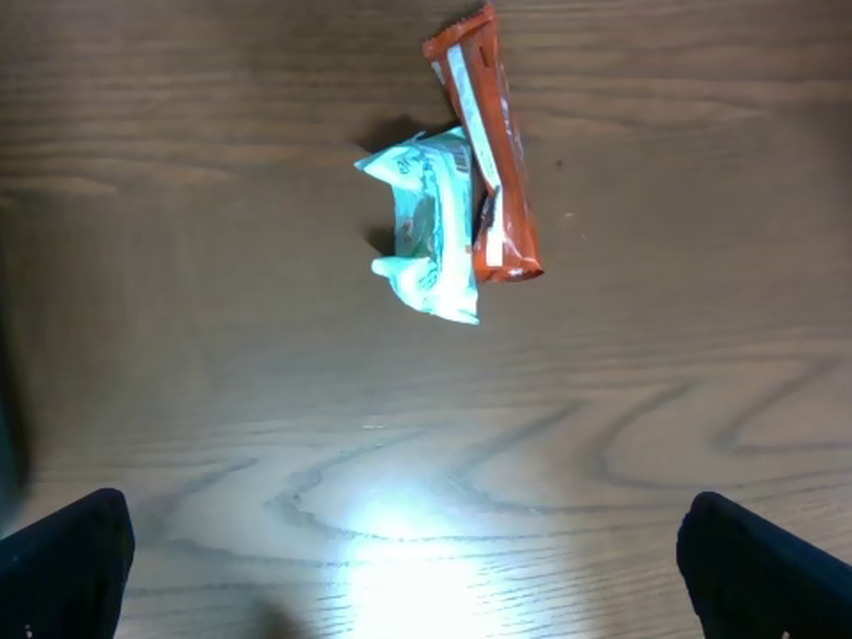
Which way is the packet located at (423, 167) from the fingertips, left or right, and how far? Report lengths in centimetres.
Right 1.3 cm
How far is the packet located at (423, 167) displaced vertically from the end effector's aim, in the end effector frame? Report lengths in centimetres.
Up 0.4 cm
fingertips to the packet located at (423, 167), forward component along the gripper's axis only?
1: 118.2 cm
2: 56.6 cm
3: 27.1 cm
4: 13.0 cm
3: 27.1 cm
